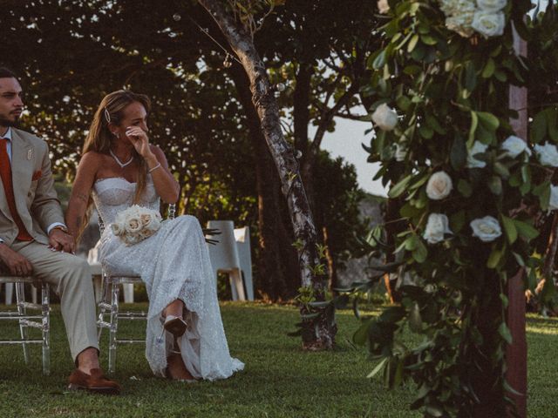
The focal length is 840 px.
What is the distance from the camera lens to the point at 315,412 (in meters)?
3.56

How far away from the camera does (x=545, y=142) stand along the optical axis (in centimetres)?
245

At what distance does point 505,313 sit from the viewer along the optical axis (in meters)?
2.41

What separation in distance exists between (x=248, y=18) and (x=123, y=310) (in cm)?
450

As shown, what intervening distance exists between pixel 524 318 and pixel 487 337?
0.18m

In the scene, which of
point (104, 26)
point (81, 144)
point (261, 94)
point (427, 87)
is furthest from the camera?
point (81, 144)

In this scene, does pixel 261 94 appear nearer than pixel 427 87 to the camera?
No

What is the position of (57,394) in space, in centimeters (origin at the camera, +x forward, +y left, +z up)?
(391, 102, -86)

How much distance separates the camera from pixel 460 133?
2.32 meters

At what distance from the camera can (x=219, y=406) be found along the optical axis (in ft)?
12.1

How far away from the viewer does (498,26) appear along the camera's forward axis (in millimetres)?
2248

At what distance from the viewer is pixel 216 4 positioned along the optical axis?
6.27m

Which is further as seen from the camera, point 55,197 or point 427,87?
point 55,197

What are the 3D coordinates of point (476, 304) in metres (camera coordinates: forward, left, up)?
(2.38, -0.56, -0.27)

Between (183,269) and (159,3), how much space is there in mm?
5903

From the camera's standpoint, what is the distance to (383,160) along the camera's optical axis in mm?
2543

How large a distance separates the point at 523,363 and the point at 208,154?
38.4 feet

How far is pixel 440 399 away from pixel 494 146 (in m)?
0.73

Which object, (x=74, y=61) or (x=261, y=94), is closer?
(x=261, y=94)

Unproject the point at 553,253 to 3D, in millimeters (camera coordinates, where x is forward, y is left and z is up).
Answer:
(9727, -3160, -517)

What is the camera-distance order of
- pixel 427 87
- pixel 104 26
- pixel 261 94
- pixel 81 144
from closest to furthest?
pixel 427 87 → pixel 261 94 → pixel 104 26 → pixel 81 144

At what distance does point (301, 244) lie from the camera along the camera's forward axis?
236 inches

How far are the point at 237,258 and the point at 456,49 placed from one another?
10.2 m
